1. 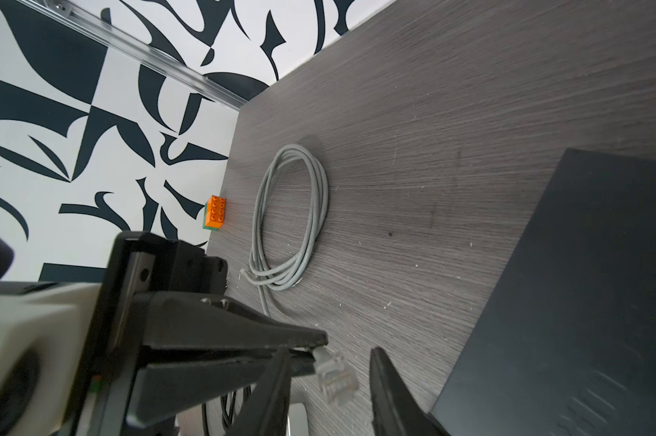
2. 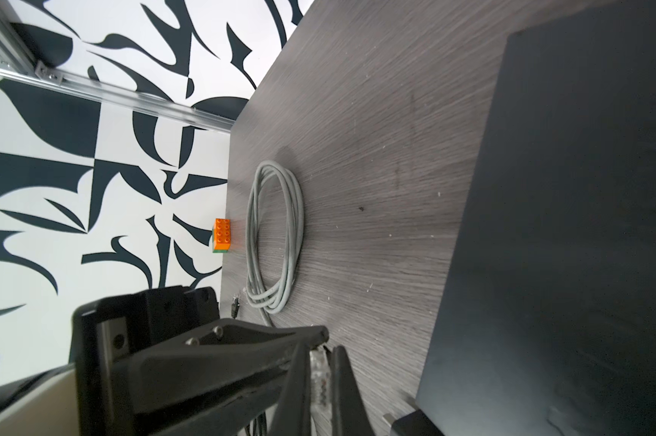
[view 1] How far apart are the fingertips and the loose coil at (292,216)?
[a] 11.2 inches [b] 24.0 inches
a
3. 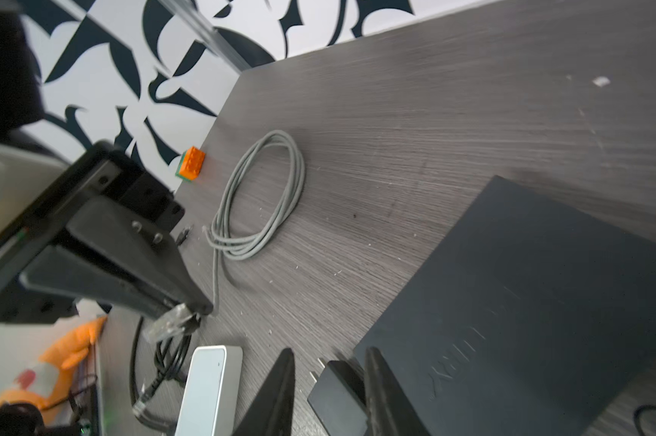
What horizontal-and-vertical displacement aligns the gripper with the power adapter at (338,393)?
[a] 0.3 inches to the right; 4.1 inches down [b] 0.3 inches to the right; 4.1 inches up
a
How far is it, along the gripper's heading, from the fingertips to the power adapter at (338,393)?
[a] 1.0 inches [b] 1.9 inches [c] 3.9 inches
b
